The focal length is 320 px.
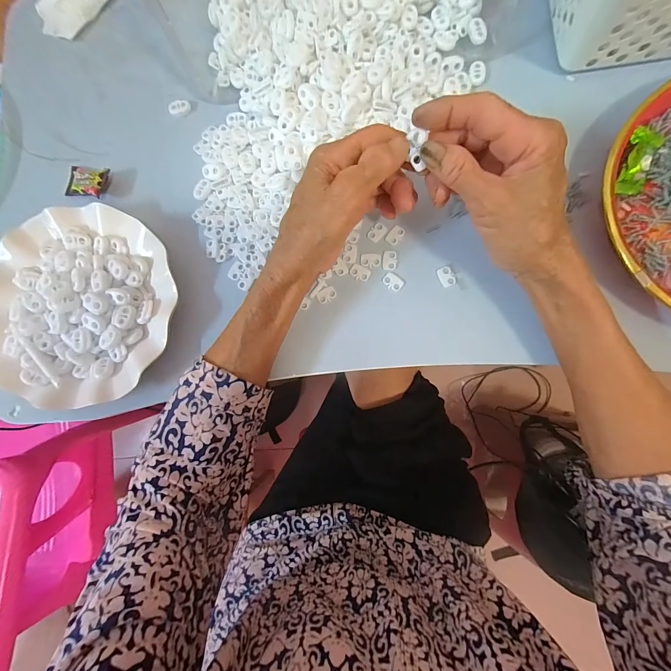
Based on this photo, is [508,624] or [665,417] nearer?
[665,417]

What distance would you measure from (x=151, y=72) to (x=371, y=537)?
546 millimetres

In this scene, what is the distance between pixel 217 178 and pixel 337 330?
0.19 m

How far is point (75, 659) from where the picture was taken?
16.2 cm

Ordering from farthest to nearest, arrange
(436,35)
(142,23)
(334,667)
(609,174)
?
(142,23) → (436,35) → (609,174) → (334,667)

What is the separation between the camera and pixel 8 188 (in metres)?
0.34

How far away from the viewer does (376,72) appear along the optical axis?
28.1cm

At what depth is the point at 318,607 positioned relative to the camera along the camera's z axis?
255 millimetres

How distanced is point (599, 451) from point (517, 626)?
0.15 m

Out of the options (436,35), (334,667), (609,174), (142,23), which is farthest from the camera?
(142,23)

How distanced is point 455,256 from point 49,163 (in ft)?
1.38

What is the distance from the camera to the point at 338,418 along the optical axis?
472 mm

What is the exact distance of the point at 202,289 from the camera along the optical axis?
30.0 centimetres

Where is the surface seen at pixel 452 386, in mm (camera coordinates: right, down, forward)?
(359, 157, 980)

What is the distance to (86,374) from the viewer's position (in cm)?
28.9

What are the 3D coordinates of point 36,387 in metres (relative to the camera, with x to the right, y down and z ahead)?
(-0.263, 0.046, 0.280)

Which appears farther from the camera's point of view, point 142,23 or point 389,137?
point 142,23

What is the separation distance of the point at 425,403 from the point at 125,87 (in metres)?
0.50

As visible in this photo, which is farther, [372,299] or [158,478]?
[372,299]

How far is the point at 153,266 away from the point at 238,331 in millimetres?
123

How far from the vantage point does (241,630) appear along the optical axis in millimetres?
235

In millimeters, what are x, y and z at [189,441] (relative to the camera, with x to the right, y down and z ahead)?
(-111, 81, 242)

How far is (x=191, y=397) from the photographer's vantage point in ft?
0.80
